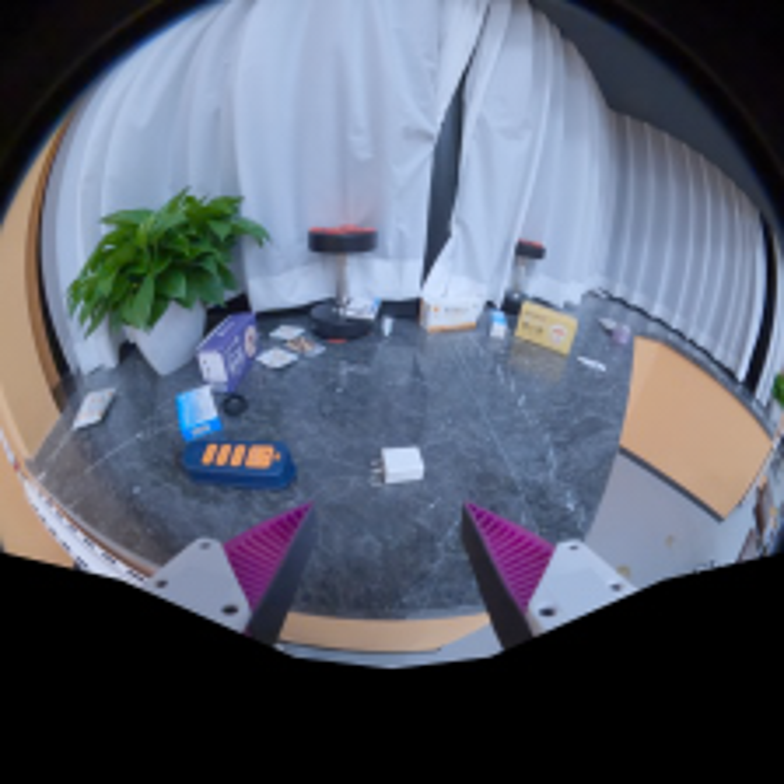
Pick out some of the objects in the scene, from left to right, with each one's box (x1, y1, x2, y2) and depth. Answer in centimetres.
1. blue box: [175, 385, 224, 441]; 44.3 cm
2. dark blue power strip: [182, 441, 298, 490]; 36.2 cm
3. purple box: [196, 312, 259, 392]; 50.8 cm
4. black ring: [224, 392, 248, 416]; 50.2 cm
5. white packet: [256, 350, 298, 368]; 64.5 cm
6. black bar stool: [308, 224, 378, 340]; 72.0 cm
7. white power adapter: [382, 448, 424, 483]; 40.6 cm
8. white orange box: [420, 298, 483, 332]; 83.2 cm
9. black bar stool: [504, 238, 546, 315]; 89.1 cm
10. yellow box: [514, 301, 578, 354]; 78.8 cm

